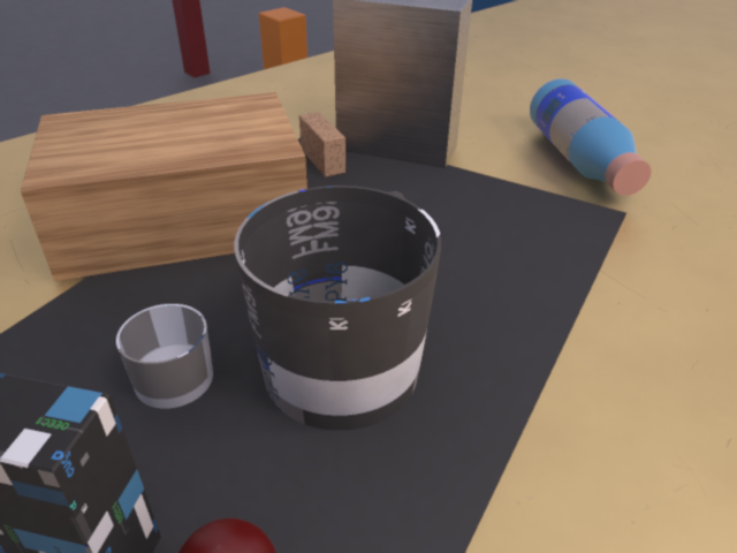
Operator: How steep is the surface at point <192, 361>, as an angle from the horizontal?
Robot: About 88°
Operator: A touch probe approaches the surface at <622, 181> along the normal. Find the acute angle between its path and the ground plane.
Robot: About 0°
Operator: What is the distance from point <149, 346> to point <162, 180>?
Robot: About 0.11 m
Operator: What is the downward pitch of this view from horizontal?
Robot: About 38°
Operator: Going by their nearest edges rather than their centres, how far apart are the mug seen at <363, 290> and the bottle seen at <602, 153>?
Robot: About 0.19 m
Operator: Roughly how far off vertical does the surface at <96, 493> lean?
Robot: About 0°
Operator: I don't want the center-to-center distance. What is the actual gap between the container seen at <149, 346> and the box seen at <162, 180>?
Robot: About 0.09 m
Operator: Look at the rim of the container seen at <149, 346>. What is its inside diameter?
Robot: About 0.04 m
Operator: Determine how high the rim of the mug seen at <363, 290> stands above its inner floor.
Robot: About 0.08 m
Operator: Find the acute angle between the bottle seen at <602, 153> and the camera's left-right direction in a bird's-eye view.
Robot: About 79°
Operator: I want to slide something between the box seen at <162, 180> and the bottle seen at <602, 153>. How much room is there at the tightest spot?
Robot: About 0.23 m
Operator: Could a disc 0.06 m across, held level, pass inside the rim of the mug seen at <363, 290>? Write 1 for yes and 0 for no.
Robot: 1
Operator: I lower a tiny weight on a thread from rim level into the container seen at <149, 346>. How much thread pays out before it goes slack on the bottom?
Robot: About 0.03 m
